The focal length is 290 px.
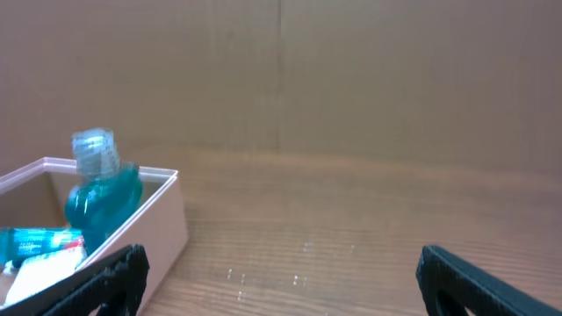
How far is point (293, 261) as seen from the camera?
34.8cm

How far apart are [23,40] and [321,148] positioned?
706 mm

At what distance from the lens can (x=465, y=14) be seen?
0.47m

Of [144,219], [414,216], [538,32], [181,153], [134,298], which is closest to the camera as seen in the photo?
[134,298]

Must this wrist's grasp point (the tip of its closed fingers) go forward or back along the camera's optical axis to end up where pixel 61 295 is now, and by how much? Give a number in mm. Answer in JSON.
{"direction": "back", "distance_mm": 34}

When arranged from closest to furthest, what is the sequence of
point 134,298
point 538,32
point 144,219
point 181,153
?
point 134,298, point 144,219, point 538,32, point 181,153

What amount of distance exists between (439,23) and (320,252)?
1.424 ft

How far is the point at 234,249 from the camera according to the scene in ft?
1.20

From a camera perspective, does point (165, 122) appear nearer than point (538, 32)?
No

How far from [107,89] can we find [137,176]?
475 millimetres

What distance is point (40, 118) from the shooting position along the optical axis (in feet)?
2.34

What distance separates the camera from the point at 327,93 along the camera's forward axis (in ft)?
1.86

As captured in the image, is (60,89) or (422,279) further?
(60,89)

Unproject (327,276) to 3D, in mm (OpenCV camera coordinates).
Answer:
(57, 138, 325)

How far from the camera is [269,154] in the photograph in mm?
632

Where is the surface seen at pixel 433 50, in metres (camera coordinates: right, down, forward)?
(0.276, -0.190, 0.504)

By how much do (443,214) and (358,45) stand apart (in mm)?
324

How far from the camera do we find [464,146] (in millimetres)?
564

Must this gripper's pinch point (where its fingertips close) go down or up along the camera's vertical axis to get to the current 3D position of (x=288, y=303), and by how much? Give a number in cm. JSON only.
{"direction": "down", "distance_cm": 11.7}

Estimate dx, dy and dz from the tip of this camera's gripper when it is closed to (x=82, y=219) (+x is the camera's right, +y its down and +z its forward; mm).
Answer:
(-159, 16, 135)

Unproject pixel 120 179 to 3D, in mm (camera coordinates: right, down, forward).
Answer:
(-142, 20, 255)

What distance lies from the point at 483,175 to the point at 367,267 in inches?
14.64

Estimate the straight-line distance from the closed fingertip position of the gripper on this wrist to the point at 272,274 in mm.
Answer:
255

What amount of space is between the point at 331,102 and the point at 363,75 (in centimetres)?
7.9

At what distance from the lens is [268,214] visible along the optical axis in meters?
0.43

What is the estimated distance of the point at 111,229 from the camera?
0.25 metres
